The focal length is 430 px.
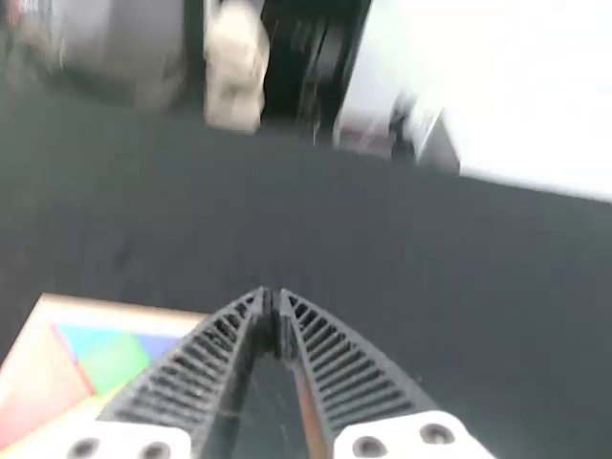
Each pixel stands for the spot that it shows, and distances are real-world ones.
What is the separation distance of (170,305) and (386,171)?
0.830 ft

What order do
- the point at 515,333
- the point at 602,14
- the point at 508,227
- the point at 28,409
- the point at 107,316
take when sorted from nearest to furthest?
the point at 28,409 < the point at 107,316 < the point at 515,333 < the point at 508,227 < the point at 602,14

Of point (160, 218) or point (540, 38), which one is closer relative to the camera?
point (160, 218)

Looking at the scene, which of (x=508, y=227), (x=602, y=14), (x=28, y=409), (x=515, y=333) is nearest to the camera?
(x=28, y=409)

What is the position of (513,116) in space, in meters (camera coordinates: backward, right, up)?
(-1.137, 0.556, 0.279)

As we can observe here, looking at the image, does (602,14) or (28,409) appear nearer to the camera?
(28,409)

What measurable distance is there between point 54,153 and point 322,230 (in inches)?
9.89

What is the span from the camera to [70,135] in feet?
1.352

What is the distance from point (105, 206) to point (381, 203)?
0.243m

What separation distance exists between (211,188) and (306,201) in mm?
86

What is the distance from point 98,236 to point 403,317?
241mm

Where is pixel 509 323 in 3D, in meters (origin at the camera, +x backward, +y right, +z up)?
(-0.339, 0.162, -0.078)

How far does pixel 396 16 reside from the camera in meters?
1.062

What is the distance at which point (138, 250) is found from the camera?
0.333 meters

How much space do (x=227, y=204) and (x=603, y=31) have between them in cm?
101.6

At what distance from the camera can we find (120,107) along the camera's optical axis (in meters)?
0.452

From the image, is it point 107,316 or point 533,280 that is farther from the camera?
point 533,280

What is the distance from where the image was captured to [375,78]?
1187 mm

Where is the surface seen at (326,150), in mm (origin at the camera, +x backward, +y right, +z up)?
(-454, 27, 76)

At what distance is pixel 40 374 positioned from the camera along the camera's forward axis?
0.262 metres

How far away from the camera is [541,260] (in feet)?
1.288

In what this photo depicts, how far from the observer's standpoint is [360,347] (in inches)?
3.76

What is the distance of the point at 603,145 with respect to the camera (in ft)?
3.676
